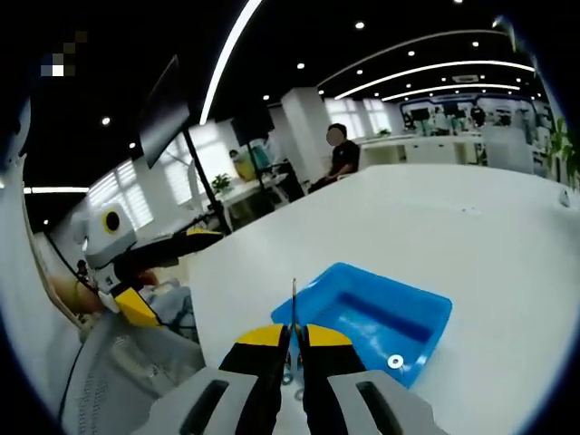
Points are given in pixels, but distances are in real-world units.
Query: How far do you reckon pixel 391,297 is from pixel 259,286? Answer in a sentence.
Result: My estimate is 9.7 inches.
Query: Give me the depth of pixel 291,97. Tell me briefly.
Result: Looks like 133.6 inches.
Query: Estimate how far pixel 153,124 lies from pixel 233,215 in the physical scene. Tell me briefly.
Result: 88.3 inches
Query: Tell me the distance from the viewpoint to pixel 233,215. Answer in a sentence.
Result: It's 113.4 inches away.
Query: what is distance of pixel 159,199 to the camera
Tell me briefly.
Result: Around 132.4 inches.
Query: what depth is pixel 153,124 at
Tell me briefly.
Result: About 26.2 inches from the camera.
